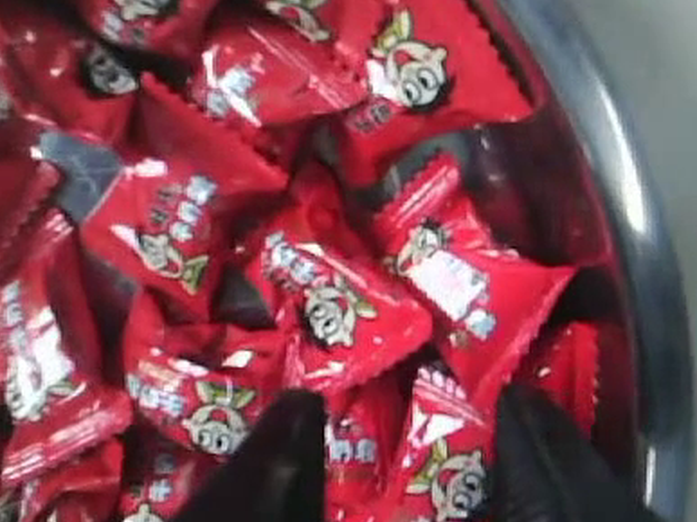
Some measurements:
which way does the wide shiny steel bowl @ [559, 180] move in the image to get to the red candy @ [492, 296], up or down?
down
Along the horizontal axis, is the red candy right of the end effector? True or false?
true
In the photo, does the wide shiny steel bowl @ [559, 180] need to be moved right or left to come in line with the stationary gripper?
left
